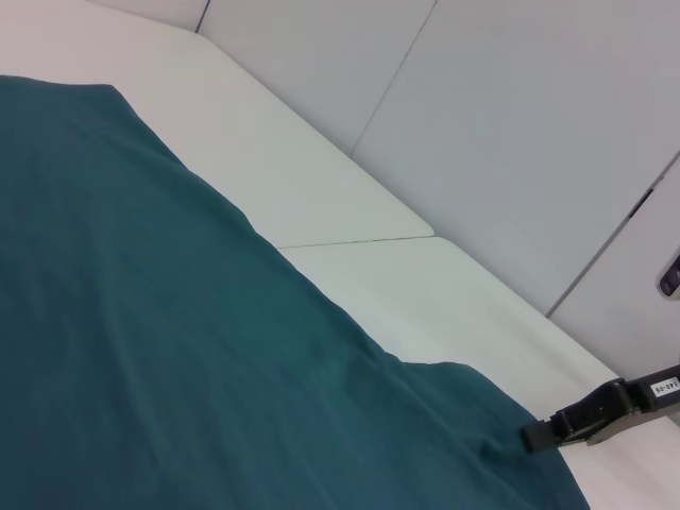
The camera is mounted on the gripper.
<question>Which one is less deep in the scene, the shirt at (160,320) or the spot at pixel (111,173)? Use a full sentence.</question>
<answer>Looking at the shirt at (160,320) and the spot at pixel (111,173), the camera sits closer to the shirt at (160,320).</answer>
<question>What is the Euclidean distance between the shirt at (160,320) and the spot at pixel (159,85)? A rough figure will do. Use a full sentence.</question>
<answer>The straight-line distance between the shirt at (160,320) and the spot at pixel (159,85) is 0.48 m.</answer>
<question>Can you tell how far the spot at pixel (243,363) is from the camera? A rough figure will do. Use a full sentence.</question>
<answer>The spot at pixel (243,363) has a depth from the camera of 0.45 m.</answer>
